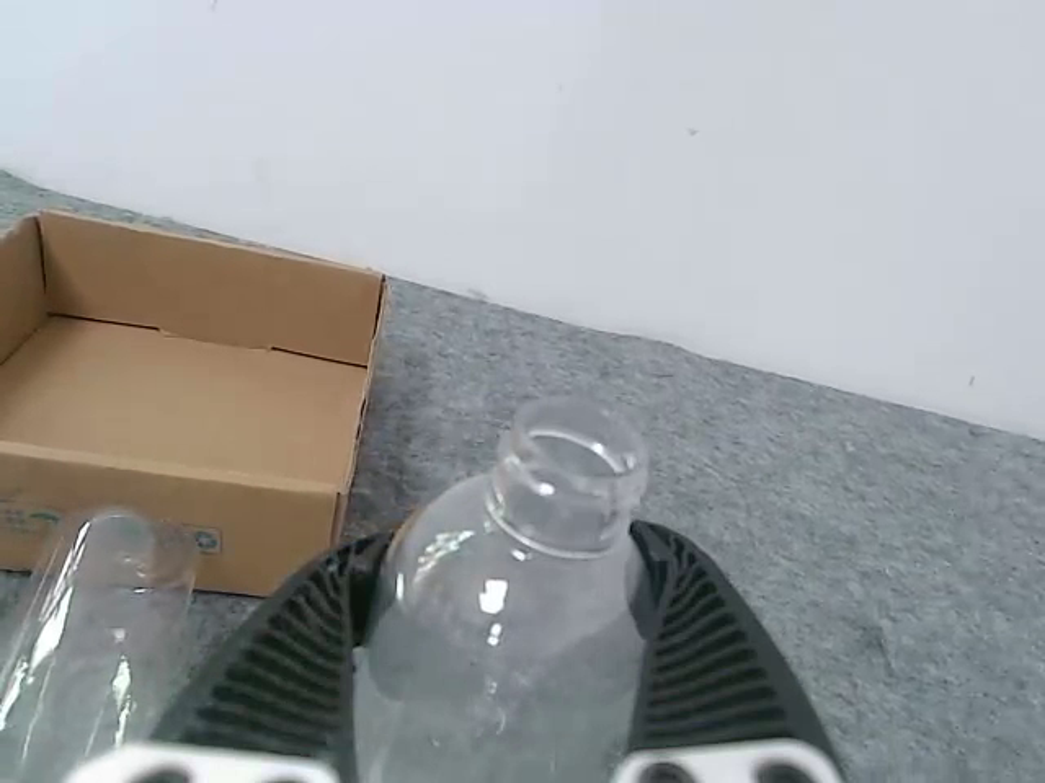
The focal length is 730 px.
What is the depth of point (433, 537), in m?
0.12
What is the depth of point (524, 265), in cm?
52.8
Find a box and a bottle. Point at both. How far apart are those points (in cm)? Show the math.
Box: at (186, 376), depth ~ 38.1 cm
Bottle: at (498, 661), depth ~ 11.1 cm
Offset across the image ~ 18.2 cm
Depth offset = 38.1 - 11.1 = 27.0 cm
Distance = sqrt(offset across the image**2 + depth offset**2) = sqrt(18.2**2 + 27.0**2) = 32.6 cm
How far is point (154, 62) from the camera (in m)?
0.46
